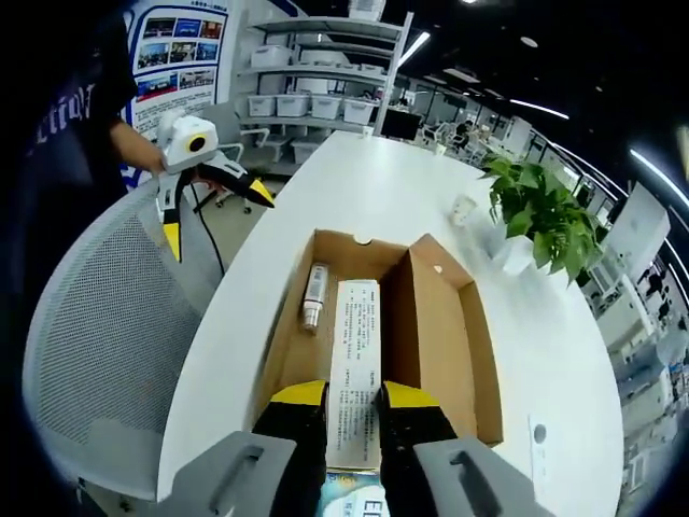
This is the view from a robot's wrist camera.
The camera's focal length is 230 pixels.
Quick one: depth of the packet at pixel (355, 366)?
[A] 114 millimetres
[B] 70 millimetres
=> [A]
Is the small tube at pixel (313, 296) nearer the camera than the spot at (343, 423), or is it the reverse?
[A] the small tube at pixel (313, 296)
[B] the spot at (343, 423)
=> [B]
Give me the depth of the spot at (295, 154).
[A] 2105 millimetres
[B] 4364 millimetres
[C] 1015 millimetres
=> [A]
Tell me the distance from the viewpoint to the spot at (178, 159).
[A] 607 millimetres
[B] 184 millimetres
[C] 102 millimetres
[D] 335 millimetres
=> [B]
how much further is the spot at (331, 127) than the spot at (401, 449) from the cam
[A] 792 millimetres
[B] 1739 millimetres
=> [B]
